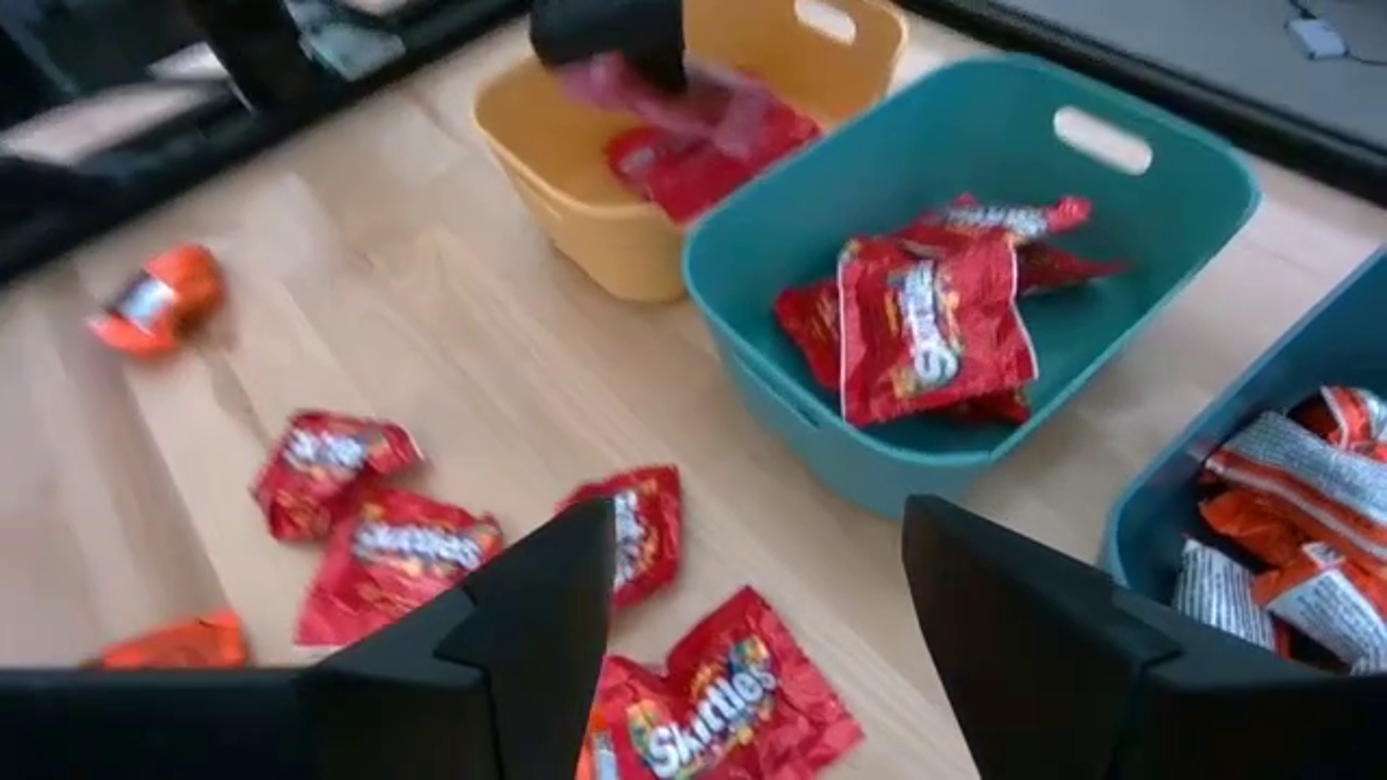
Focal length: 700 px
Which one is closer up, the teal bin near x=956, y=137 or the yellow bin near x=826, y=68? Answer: the teal bin
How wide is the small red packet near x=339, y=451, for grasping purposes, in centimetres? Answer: 6.3 centimeters
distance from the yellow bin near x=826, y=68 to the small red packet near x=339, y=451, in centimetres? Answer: 32.8 centimeters
